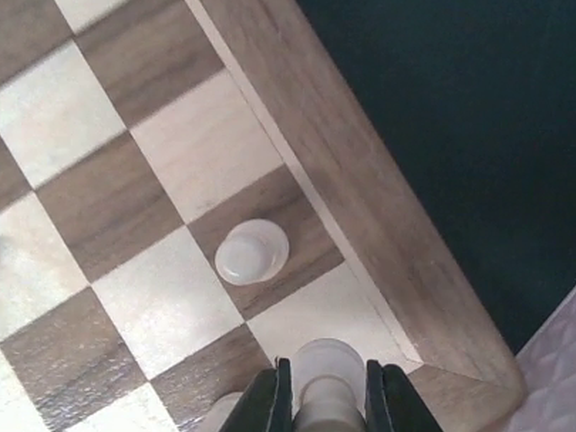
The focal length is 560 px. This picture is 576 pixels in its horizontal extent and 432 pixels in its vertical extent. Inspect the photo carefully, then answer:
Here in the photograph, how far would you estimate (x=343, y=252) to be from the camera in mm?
143

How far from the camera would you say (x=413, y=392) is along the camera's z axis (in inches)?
3.08

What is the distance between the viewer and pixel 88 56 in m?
0.149

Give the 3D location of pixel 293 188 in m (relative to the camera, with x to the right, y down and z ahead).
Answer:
(0.002, -0.007, 0.144)

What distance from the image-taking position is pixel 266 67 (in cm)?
14.4

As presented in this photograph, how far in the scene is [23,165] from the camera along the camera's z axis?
5.94 inches

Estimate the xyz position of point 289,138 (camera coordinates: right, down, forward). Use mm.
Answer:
(0, -20, 144)

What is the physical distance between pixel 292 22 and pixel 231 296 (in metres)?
0.073

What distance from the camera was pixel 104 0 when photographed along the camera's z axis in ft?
0.485

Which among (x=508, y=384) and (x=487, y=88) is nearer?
(x=508, y=384)

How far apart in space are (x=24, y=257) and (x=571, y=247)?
0.154 meters

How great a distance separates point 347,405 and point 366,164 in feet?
0.231

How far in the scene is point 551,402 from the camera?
13.0cm

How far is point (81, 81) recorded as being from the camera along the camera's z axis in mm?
149

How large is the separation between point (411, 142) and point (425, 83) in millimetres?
18

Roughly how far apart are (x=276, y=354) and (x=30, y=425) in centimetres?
7.0

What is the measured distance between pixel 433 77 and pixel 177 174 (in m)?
0.080

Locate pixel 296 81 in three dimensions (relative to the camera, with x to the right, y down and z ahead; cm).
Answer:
(0.2, -3.5, 14.3)

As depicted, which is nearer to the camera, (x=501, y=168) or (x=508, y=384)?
(x=508, y=384)

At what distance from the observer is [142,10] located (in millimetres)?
147
